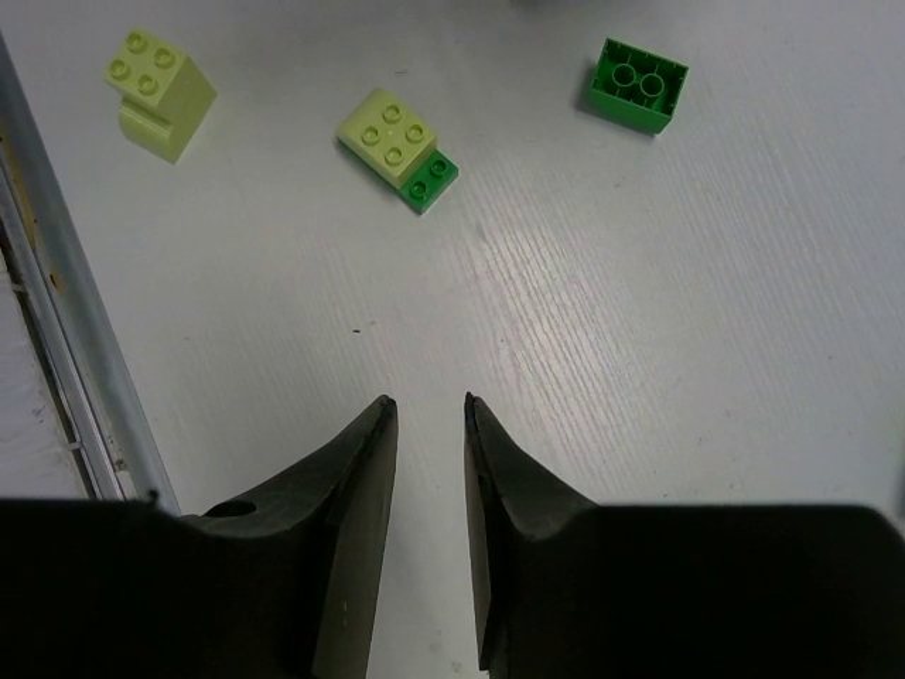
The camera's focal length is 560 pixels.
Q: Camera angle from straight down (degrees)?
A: 5
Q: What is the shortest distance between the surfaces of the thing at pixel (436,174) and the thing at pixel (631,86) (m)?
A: 0.080
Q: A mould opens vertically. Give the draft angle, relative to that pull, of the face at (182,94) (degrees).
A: 0
